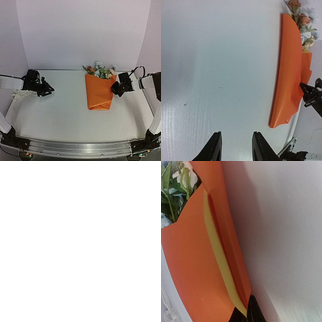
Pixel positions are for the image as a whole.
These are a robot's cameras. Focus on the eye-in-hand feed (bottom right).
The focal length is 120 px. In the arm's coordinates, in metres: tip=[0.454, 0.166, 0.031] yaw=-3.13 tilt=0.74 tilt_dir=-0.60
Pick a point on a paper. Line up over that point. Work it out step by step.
Paper: pixel (189, 272)
Spot straight below the gripper: (266, 286)
Gap right in the image ≈ -0.094 m
Gap up in the image ≈ 0.006 m
Image right, in the arm's axes = (cos(yaw), sin(yaw)) = (cos(-3.13), sin(-3.13)) = (-1.000, -0.012)
Image up, in the arm's axes = (-sin(yaw), cos(yaw)) = (0.012, -1.000)
Move = gap right · image right + gap up · image up = -0.094 · (-1.000, -0.012) + 0.006 · (0.012, -1.000) = (0.094, -0.005) m
New position = tip + move = (0.454, 0.166) + (0.094, -0.005) = (0.548, 0.161) m
Length of the move = √(0.094² + (-0.005)²) = 0.094 m
Lined up before moving (within 0.02 m)? 0.094 ≥ 0.02, so no
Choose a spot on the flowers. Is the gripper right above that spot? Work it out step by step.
Flowers: pixel (172, 191)
Spot straight below the gripper: (266, 286)
Gap right in the image ≈ -0.134 m
Gap up in the image ≈ 0.129 m
Image right, in the arm's axes = (cos(yaw), sin(yaw)) = (cos(-3.13), sin(-3.13)) = (-1.000, -0.012)
Image up, in the arm's axes = (-sin(yaw), cos(yaw)) = (0.012, -1.000)
Move = gap right · image right + gap up · image up = -0.134 · (-1.000, -0.012) + 0.129 · (0.012, -1.000) = (0.136, -0.127) m
New position = tip + move = (0.454, 0.166) + (0.136, -0.127) = (0.590, 0.039) m
Length of the move = √(0.136² + (-0.127)²) = 0.186 m
Lined up (within 0.02 m)? 0.186 ≥ 0.02, so no
